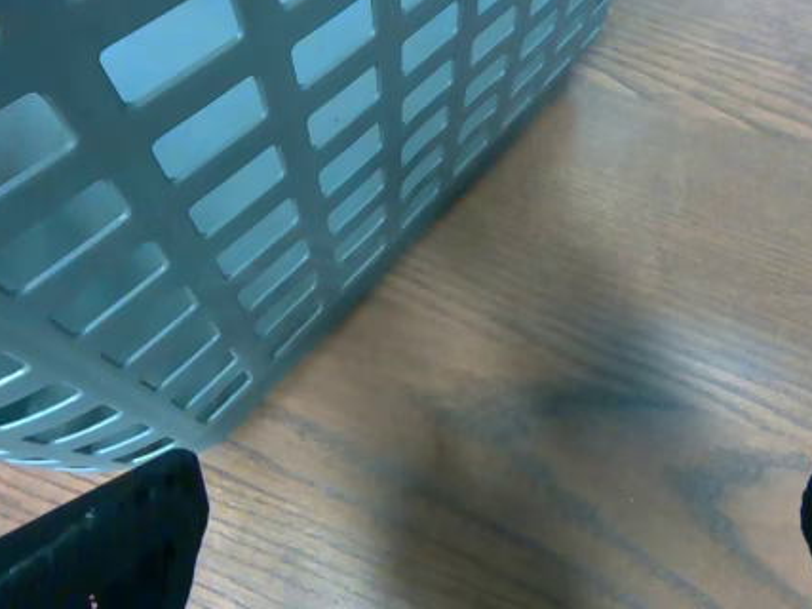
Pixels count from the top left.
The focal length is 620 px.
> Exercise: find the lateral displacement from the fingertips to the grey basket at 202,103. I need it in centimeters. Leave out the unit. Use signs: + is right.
-5.8
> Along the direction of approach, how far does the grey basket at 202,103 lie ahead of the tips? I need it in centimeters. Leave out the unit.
5.2
